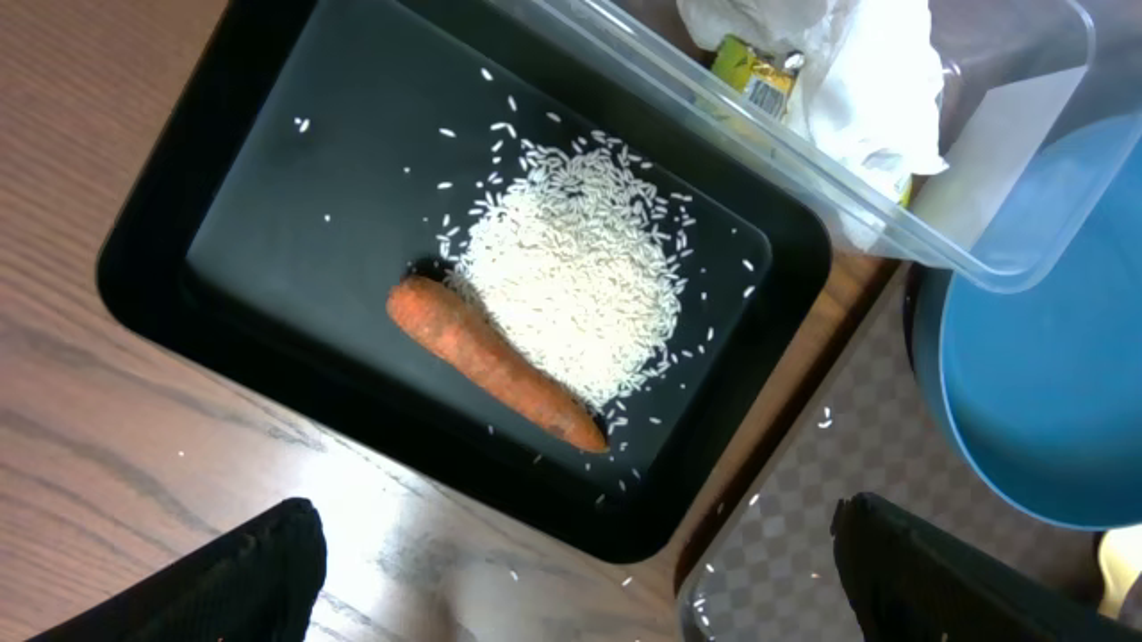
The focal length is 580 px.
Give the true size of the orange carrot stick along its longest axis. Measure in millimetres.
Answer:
123 mm
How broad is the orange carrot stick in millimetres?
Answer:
23 mm
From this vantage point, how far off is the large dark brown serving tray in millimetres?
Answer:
268 mm
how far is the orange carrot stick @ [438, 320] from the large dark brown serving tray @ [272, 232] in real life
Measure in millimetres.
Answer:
92 mm
